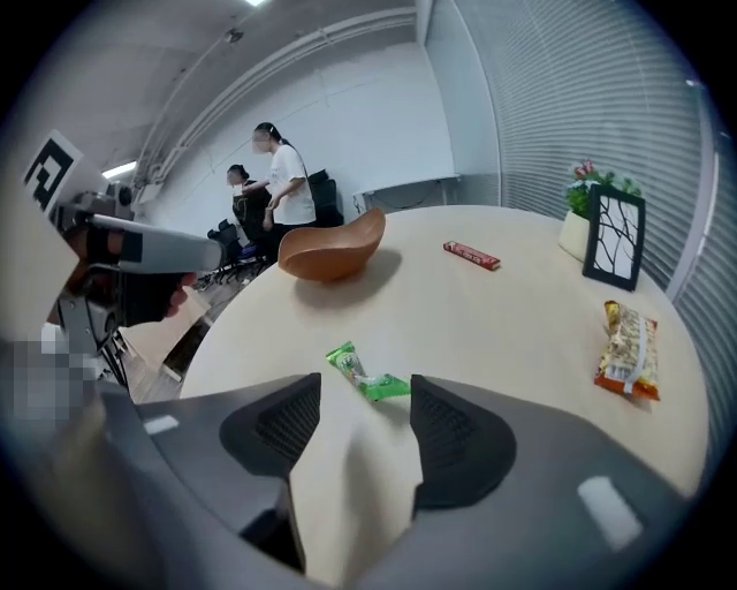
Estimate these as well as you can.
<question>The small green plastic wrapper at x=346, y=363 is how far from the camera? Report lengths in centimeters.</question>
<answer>about 15.5 cm</answer>
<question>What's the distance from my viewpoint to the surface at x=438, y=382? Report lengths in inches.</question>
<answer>about 3.0 in</answer>
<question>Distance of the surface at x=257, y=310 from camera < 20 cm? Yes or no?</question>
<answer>no</answer>
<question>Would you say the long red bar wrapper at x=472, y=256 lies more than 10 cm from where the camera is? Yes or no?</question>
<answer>yes</answer>
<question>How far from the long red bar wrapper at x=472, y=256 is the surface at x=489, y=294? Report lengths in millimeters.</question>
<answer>about 95 mm</answer>
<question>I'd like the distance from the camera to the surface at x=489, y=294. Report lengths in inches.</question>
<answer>about 8.2 in</answer>
